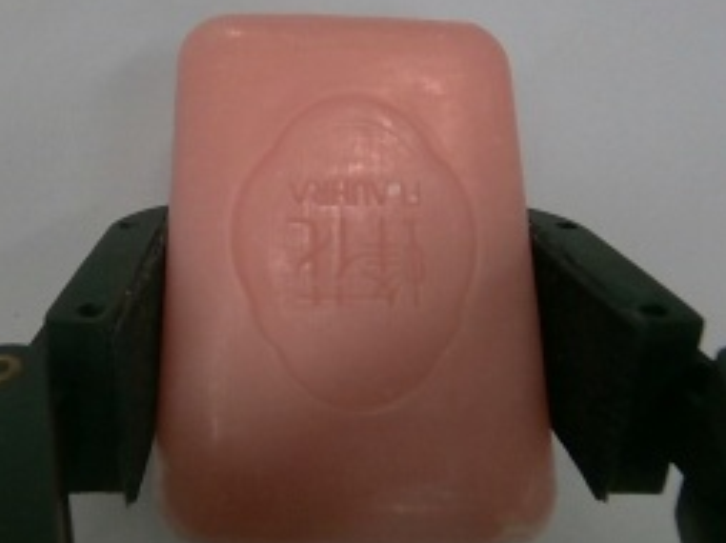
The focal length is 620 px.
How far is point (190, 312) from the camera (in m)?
0.077
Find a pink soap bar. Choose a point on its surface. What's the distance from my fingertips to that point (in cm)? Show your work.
Where the fingertips would meet: pixel (327, 258), depth ≈ 11.4 cm
Pink soap bar: pixel (352, 424), depth ≈ 7.2 cm
Forward = object depth - fingertip depth = 7.2 - 11.4 = -4.2 cm
Right of the fingertips ≈ -0.1 cm
Down from the fingertips ≈ 1.7 cm
Straight-line distance = sqrt(forward^2 + right^2 + down^2) = sqrt((-4.2)^2 + (-0.1)^2 + 1.7^2) = 4.5 cm
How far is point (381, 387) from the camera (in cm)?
7.2
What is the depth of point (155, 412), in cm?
7.9
